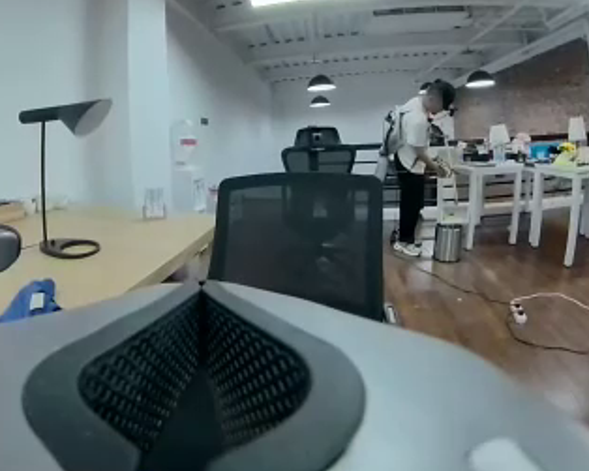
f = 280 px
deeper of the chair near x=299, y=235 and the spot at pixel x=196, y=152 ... spot at pixel x=196, y=152
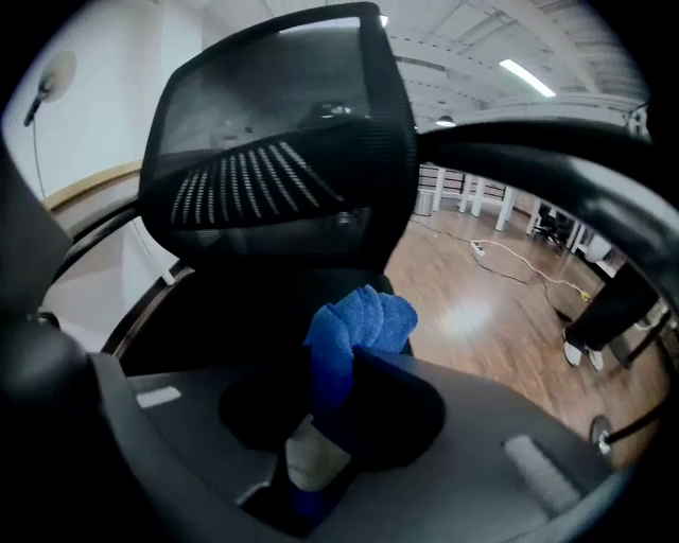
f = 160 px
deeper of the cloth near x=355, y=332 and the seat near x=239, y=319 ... seat
